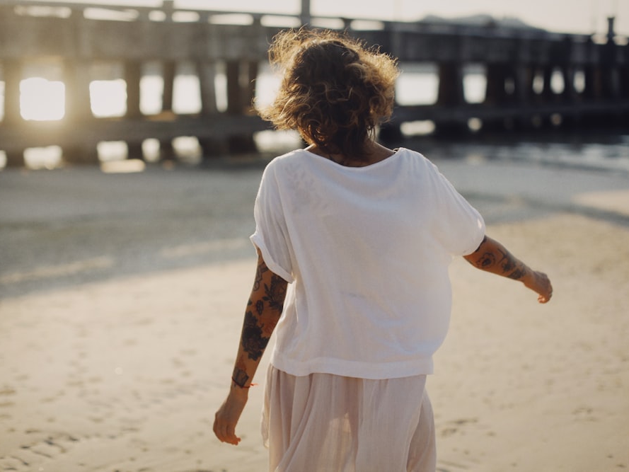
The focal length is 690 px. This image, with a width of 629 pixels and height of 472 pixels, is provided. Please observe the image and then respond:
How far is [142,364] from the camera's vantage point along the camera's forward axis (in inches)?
159

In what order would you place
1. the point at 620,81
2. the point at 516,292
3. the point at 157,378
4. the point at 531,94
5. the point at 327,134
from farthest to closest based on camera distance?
the point at 620,81, the point at 531,94, the point at 516,292, the point at 157,378, the point at 327,134

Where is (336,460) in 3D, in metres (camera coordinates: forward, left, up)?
(1.75, -0.06, -0.57)

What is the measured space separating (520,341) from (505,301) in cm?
89

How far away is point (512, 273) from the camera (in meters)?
2.02

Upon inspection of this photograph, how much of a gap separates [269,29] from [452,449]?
48.8 ft

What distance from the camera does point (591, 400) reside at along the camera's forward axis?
3477 millimetres

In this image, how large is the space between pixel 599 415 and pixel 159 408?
7.06 feet

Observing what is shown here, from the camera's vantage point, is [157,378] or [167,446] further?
[157,378]

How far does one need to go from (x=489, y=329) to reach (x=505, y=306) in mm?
571

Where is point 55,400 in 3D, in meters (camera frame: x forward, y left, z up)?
(3.55, 1.32, -0.84)

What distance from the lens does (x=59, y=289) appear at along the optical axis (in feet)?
18.2

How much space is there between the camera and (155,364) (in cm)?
406

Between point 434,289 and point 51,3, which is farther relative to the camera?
point 51,3

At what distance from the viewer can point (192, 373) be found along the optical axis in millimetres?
3942

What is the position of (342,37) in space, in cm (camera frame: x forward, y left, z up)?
(181, -7, 52)

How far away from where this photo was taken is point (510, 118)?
27457 mm

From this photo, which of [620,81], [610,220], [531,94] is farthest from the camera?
[620,81]

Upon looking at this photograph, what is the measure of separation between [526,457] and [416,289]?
1616 mm

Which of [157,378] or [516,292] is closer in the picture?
[157,378]

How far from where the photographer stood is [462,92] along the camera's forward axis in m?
22.6

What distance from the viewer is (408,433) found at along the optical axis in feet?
5.64

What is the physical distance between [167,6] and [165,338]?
39.2ft
